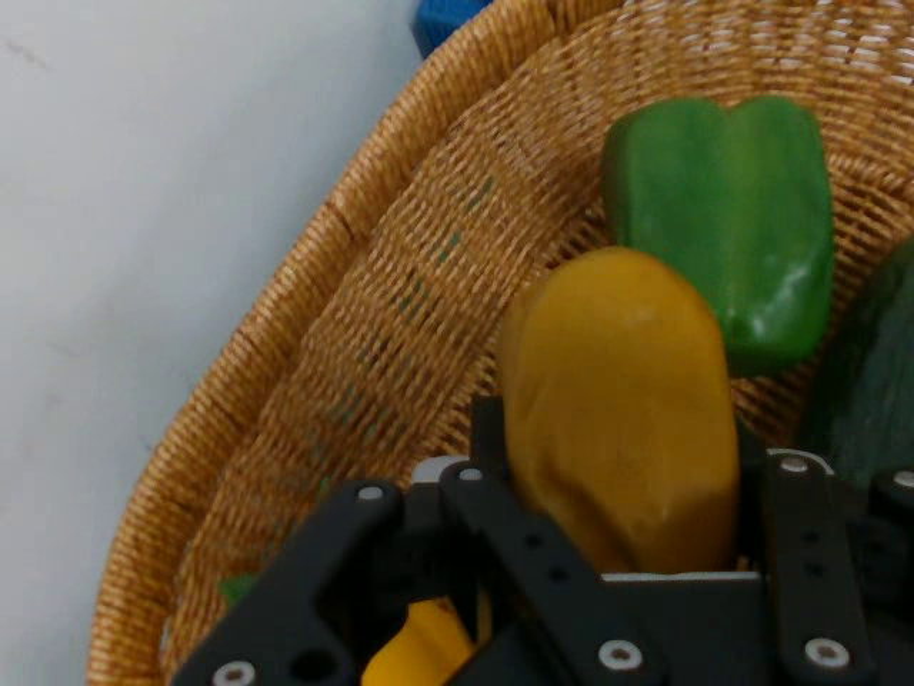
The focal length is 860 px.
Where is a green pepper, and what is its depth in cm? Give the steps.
Location: (716, 189)
Opposite edges: (618, 241), (832, 232)
Size in pixels = √((832 - 618)² + (241 - 232)²) = 214 px
Actual size ≈ 5.7 cm
Depth = focal length × actual size / size in pixels = 860 × 5.7 / 214 = 22.9 cm
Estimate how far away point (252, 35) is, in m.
0.37
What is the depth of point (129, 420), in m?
0.34
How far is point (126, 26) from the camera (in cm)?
34.5
